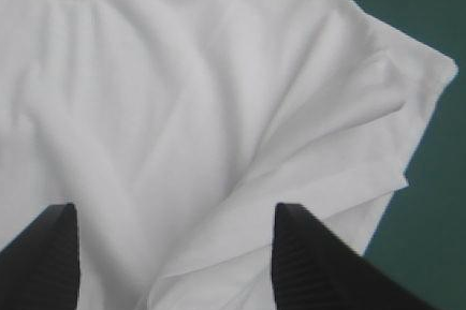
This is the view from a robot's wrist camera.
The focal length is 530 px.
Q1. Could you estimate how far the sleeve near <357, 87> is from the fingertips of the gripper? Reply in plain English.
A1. Straight-line range from the fingertips to the sleeve near <357, 87>: 10.2 in.

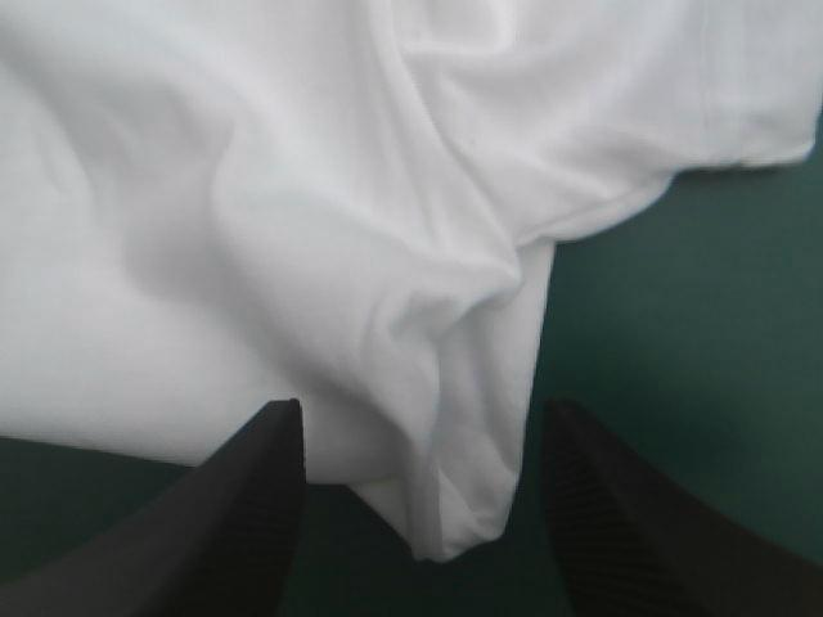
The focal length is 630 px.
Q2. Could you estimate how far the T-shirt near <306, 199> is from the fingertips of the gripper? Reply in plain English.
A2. Straight-line range from the fingertips to the T-shirt near <306, 199>: 2.4 in.

